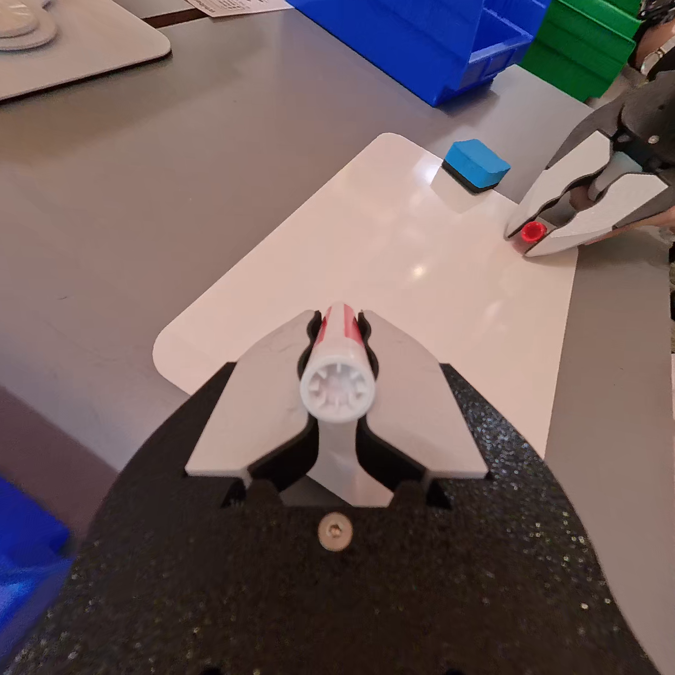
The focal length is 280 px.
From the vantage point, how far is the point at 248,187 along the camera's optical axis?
0.223m

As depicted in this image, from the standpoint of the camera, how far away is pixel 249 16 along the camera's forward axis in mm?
344

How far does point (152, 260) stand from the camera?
0.178 meters

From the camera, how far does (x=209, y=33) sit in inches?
12.12

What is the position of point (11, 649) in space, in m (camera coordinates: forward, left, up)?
(0.101, 0.116, -0.111)

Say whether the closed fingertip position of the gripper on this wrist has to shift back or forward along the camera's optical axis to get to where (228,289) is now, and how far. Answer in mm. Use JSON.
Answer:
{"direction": "forward", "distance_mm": 37}

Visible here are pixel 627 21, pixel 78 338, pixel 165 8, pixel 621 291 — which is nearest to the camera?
pixel 78 338

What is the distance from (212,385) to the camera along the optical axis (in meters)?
0.085

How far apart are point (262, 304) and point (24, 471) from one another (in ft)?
0.430

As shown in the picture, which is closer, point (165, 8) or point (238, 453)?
point (238, 453)

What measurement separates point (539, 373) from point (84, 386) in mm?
280

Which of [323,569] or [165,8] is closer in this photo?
[323,569]

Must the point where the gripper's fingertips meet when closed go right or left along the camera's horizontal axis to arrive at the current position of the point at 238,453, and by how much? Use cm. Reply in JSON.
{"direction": "left", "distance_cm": 2.3}

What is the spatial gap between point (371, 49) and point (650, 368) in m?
0.454

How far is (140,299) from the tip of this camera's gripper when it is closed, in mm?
118

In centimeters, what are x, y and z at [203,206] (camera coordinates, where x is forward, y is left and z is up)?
(20.5, 9.7, 9.5)

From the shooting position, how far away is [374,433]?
7.0 cm

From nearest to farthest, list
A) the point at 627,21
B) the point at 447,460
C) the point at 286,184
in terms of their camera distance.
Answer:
the point at 447,460 → the point at 286,184 → the point at 627,21

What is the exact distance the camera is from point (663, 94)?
0.679 feet

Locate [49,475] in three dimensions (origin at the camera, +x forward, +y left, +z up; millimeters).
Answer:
(123, 125, -60)

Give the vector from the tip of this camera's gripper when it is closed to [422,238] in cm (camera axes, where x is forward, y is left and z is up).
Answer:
(9.7, -7.2, 7.3)

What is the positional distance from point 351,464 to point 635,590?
0.172 metres

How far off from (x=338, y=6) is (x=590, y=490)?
547mm

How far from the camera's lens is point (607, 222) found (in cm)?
22.1

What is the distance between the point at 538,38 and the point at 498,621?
860 mm

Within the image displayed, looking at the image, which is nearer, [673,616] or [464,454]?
[464,454]

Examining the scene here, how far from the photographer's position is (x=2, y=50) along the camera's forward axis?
21.8 cm
